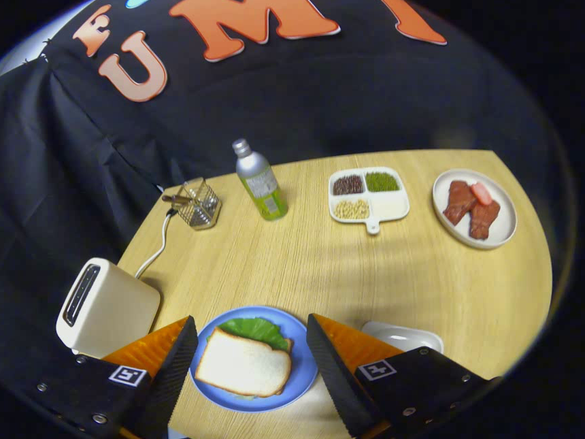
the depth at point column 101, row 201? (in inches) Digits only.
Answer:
29.5
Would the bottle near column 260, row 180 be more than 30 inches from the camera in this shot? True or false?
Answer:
false
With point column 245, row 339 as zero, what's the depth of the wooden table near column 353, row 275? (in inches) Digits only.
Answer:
2.7
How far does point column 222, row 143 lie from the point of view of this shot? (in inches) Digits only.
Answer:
27.0
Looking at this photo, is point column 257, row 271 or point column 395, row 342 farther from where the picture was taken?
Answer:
point column 257, row 271
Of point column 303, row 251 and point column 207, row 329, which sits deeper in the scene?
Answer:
point column 303, row 251
